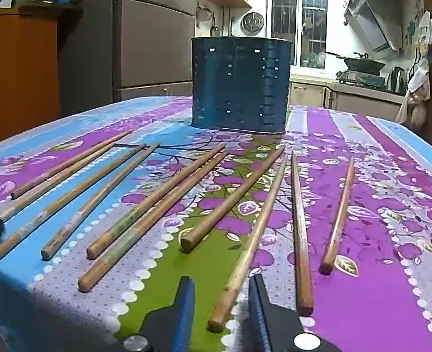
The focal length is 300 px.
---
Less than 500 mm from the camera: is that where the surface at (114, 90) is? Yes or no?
no

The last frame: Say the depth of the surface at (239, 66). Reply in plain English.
Looks like 403 mm.

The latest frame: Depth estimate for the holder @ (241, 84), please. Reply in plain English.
The camera is 412 mm from the holder @ (241, 84).

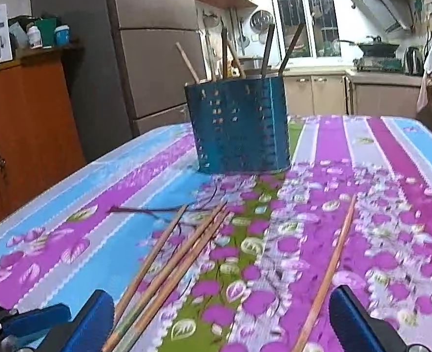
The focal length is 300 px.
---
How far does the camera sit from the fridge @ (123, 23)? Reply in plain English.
It's 956 mm away.

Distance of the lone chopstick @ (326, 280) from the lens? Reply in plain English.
Its depth is about 207 mm.

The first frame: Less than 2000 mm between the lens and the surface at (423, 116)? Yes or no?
yes

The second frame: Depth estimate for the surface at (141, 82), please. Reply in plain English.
The surface at (141, 82) sits about 1066 mm away.

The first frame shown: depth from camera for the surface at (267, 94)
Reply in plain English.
Roughly 407 mm from the viewpoint.

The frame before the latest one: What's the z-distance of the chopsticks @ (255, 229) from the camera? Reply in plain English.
Maybe 180 mm.

